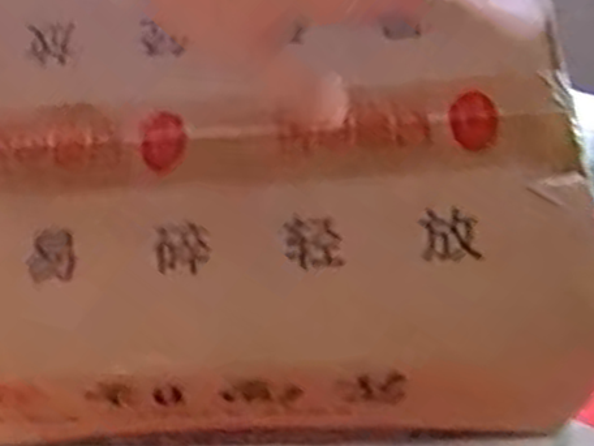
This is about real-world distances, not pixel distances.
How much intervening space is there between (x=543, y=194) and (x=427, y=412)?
118 millimetres

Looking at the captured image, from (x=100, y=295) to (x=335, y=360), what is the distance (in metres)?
0.112

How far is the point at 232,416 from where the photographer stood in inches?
18.50

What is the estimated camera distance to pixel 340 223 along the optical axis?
0.449m

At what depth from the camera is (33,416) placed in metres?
0.466

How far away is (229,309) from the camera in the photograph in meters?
0.438

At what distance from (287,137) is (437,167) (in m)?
0.073

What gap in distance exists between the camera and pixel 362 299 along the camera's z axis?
1.435 ft

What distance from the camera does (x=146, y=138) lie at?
1.543ft

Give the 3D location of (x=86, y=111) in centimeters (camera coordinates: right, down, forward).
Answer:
(-10.9, -5.8, 48.2)

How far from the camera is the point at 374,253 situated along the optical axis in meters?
0.445

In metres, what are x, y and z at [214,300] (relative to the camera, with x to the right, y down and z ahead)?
(-0.038, 0.036, 0.439)

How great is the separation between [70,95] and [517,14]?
228 millimetres

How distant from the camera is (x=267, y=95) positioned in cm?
47.0

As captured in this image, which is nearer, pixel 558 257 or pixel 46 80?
pixel 558 257

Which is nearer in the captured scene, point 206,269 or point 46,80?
point 206,269

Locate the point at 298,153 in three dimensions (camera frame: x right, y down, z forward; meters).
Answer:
(0.001, -0.034, 0.468)

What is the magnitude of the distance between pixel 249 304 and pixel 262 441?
0.114 meters

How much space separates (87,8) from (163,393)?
213 millimetres

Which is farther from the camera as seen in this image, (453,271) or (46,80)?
(46,80)

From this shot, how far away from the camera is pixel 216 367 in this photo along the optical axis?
16.88 inches
